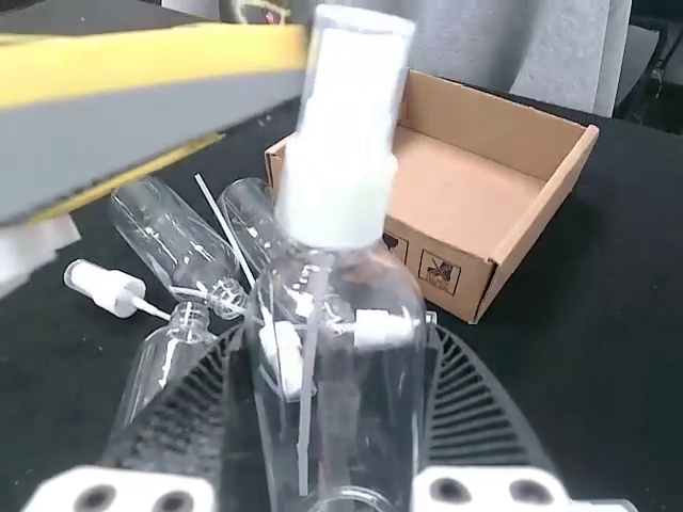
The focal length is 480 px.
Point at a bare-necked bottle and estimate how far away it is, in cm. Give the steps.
Pixel: (169, 352)
Edge pixels: (119, 407), (207, 311)
Apparent size = sqrt((207 - 119)^2 + (407 - 311)^2) = 130 px
Physical size ≈ 6.0 cm
Depth = focal length * physical size / apparent size = 480 * 6.0 / 130 = 22.2 cm
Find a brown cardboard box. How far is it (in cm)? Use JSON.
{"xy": [489, 164], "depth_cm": 35.6}
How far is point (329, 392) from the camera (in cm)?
10.4
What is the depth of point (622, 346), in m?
0.250
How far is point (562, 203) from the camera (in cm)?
32.0
